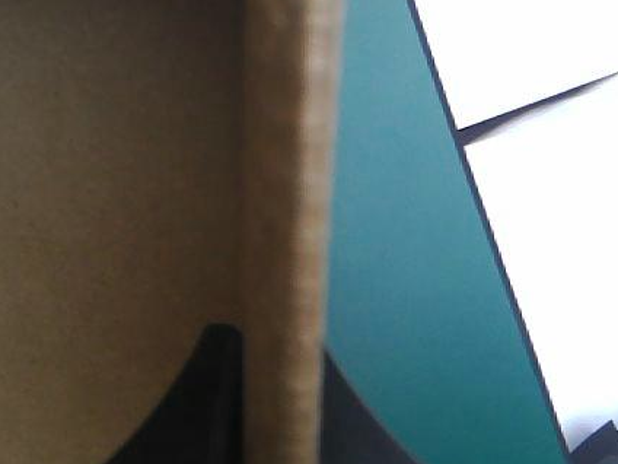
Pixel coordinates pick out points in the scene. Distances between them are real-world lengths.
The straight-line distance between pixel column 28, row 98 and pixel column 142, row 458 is 10.4 centimeters.
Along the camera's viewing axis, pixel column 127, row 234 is 16.4 centimeters out.
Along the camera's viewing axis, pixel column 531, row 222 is 32.3 centimeters out.
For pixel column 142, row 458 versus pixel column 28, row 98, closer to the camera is pixel column 142, row 458.
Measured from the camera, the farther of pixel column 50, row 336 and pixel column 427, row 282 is pixel column 427, row 282.
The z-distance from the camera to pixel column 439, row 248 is 24.0 centimeters.
